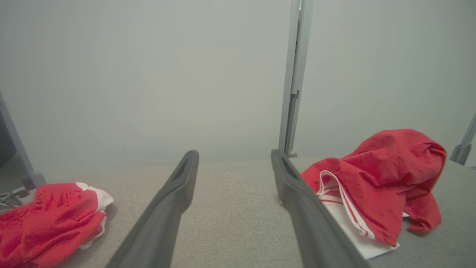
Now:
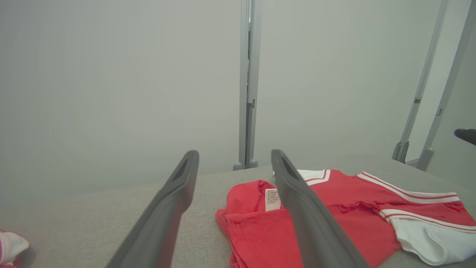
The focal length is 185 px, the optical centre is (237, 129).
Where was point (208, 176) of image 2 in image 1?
[253, 160]
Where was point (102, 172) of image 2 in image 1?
[158, 149]
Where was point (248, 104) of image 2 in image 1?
[292, 95]
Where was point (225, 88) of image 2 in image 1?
[271, 78]
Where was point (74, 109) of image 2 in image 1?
[138, 94]
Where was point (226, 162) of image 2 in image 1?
[266, 150]
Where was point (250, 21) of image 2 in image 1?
[300, 9]
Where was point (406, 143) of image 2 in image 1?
[467, 146]
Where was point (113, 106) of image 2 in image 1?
[170, 92]
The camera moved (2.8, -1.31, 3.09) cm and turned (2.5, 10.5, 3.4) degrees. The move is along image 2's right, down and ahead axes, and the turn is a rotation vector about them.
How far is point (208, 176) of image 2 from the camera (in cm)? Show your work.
In image 1: (253, 160)
Lens distortion: small
Corrected for the turn = (253, 160) rotated by (-2.5, -10.5, -3.4) degrees = (221, 168)
Disparity in x = 221 - 208 = 13 px
Pixels from centre = 221 - 237 = -16 px
Depth = (focal length × move right - pixels from centre × move ahead) / disparity = (185 × 2.8 - (-16) × 3.09) / 13 = (518 - (-49.44)) / 13 = 567.44 / 13 = 43.6 cm
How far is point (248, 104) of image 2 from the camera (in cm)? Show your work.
In image 1: (292, 95)
Lens distortion: small
Corrected for the turn = (292, 95) rotated by (-2.5, -10.5, -3.4) degrees = (255, 102)
Disparity in x = 255 - 248 = 7 px, too small to triangulate
Depth ≈ 71.3 cm
